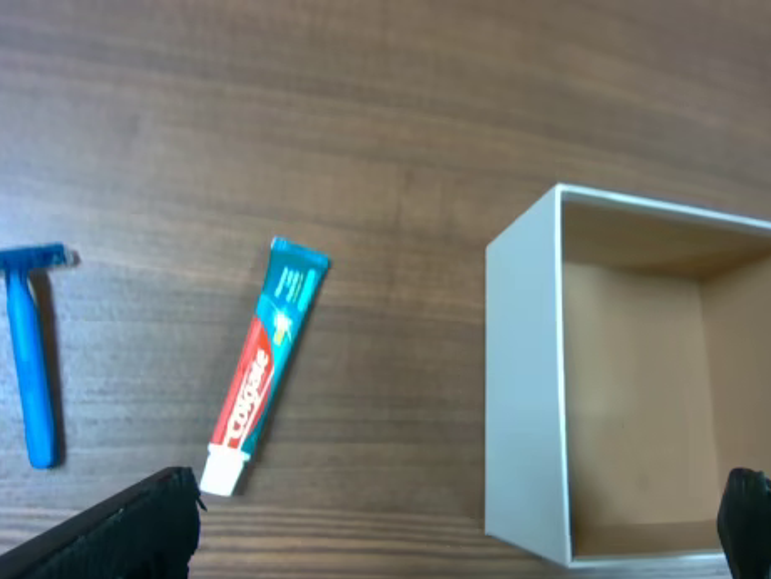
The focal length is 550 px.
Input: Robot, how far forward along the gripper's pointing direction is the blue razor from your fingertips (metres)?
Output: 0.184 meters.
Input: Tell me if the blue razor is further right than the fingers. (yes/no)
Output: No.
